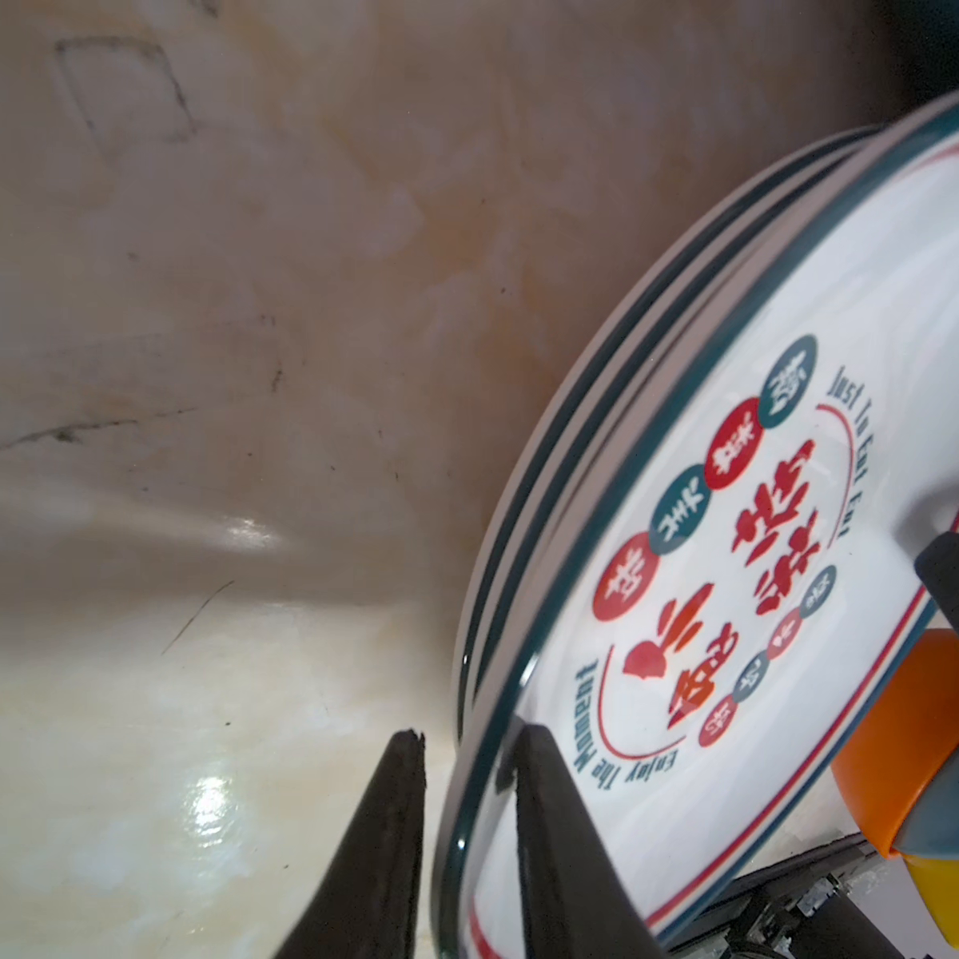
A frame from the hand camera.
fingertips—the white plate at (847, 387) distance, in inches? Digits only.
4.3

